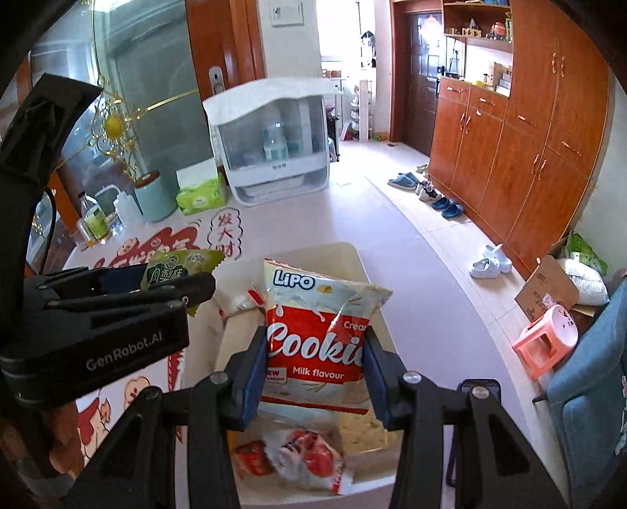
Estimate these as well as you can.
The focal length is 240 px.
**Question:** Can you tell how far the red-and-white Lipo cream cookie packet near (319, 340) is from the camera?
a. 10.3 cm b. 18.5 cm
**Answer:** a

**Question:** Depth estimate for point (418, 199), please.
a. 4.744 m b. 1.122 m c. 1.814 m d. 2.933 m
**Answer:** c

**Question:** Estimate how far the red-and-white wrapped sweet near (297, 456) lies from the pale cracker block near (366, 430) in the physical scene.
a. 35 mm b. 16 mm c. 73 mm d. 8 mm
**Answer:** c

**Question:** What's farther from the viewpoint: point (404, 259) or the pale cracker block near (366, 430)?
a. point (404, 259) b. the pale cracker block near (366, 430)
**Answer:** a

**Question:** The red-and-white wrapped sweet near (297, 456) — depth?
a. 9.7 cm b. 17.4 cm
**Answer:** b

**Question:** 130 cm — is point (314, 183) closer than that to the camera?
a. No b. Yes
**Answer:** b

